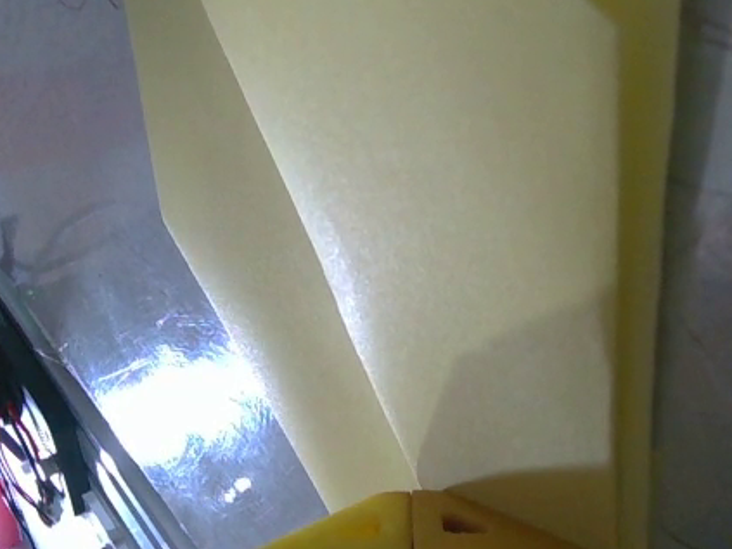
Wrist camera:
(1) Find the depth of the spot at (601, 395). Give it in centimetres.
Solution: 6.1
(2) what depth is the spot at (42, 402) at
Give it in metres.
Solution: 0.304
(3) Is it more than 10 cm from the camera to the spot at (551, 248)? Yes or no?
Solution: no
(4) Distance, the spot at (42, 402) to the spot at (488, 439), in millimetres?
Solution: 279
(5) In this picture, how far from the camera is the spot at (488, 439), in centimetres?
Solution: 7.5
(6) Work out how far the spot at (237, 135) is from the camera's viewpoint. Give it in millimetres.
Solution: 98
